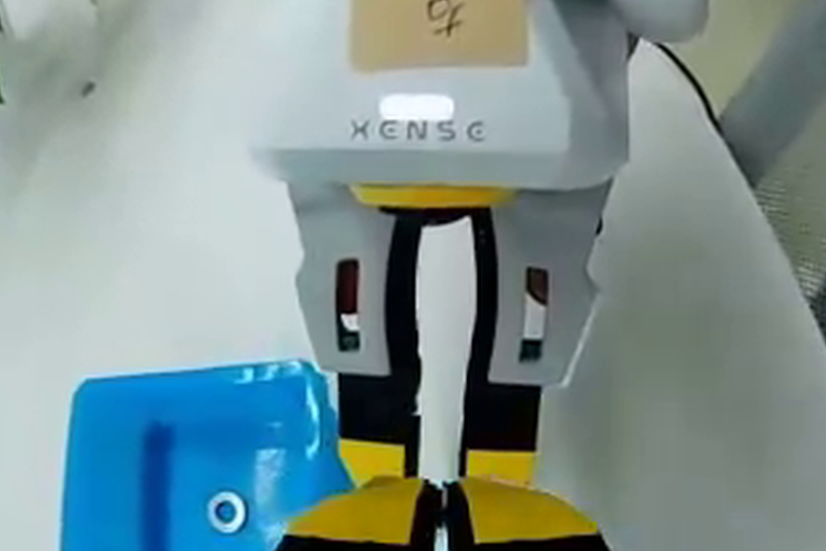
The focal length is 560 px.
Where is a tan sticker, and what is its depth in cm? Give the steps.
Position in the image: (411, 17)
Edge pixels: (351, 23), (527, 16)
Size in pixels = sqrt((527 - 351)^2 + (23 - 16)^2) = 176 px
Real size: about 2.5 cm
Distance from the camera = focal length * real size / size in pixels = 560 * 2.5 / 176 = 8.0 cm
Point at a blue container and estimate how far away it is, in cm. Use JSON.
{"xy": [193, 464], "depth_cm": 23.2}
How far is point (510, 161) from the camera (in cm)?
7.9
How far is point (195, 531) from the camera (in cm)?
21.2
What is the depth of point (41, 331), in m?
0.291
